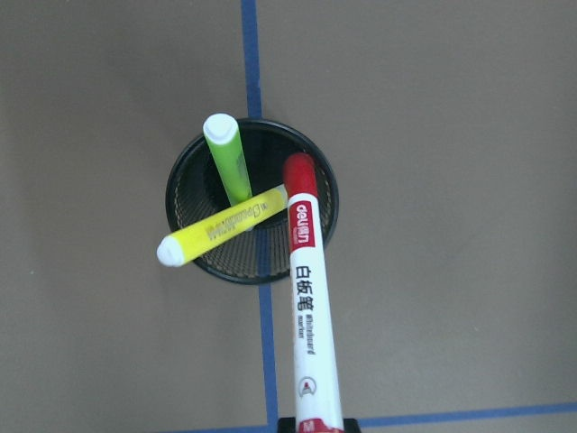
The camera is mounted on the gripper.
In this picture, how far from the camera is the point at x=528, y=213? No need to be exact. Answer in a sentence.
In camera coordinates, the point at x=528, y=213 has a depth of 327 mm.
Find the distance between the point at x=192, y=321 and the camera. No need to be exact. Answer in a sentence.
The depth of the point at x=192, y=321 is 342 mm.
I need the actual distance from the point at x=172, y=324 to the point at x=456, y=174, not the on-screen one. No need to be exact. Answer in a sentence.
The 3D distance between the point at x=172, y=324 and the point at x=456, y=174 comes to 253 mm.
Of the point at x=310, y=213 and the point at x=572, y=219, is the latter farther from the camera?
Yes
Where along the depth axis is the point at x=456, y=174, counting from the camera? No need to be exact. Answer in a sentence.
Relative to the camera, the point at x=456, y=174 sits at a depth of 316 mm.
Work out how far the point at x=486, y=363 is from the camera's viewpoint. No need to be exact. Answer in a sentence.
The camera is separated from the point at x=486, y=363 by 364 mm.
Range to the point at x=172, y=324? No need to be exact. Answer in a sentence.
The camera's distance to the point at x=172, y=324 comes out to 342 mm.
